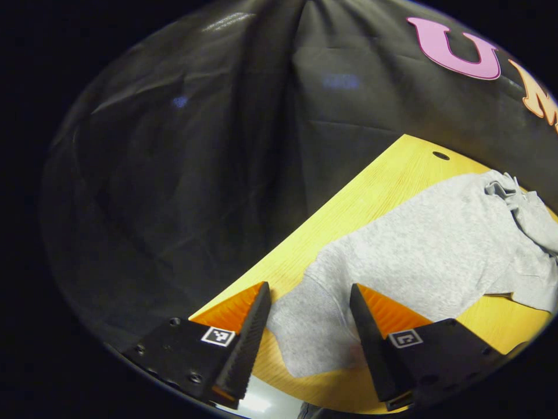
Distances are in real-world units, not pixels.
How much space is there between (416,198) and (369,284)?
18.0 centimetres

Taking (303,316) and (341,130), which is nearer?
(303,316)

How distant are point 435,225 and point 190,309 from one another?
67.9cm

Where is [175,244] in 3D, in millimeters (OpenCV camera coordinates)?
(-258, 92, 400)

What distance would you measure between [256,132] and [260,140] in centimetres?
3.3

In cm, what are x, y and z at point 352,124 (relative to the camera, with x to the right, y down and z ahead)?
(25.0, -35.2, 56.6)

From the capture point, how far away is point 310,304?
0.411ft

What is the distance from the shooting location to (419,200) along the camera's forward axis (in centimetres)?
22.0

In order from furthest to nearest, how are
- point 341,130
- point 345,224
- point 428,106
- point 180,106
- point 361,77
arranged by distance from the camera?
1. point 341,130
2. point 361,77
3. point 428,106
4. point 180,106
5. point 345,224

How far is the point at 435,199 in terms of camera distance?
215 mm

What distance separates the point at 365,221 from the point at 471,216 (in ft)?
0.618

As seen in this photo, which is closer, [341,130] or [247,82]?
[247,82]

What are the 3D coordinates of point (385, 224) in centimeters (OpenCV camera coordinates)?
(12.5, 2.1, 19.4)

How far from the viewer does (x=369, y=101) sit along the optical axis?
474 millimetres

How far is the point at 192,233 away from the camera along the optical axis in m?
0.428

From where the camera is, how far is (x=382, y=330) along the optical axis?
0.214 feet

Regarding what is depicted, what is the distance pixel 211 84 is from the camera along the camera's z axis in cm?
28.5

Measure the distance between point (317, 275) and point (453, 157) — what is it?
55.2 cm

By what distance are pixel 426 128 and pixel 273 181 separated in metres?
0.570

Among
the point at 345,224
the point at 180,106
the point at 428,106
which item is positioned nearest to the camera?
the point at 345,224

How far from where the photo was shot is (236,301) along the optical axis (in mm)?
111

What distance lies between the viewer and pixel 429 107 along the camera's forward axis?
1.164 ft

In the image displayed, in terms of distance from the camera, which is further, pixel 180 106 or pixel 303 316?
pixel 180 106
